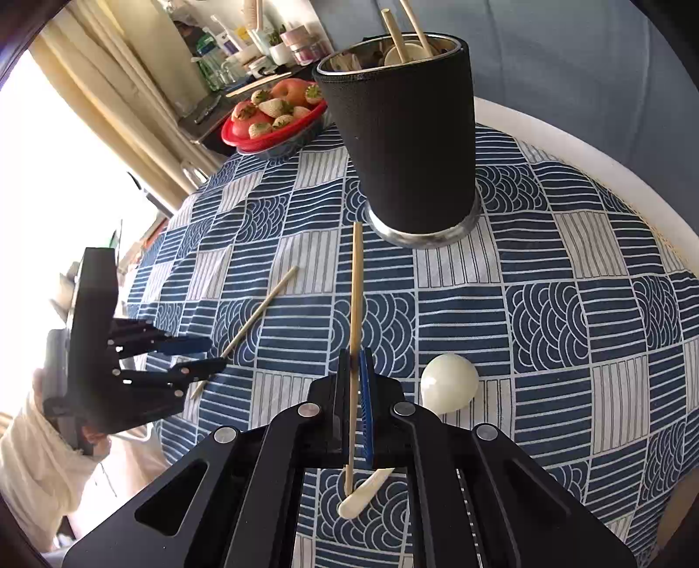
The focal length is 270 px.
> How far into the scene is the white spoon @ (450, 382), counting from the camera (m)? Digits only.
0.170
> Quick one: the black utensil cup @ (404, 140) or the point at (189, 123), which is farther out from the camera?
point at (189, 123)
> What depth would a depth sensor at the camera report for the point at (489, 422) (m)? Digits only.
0.157
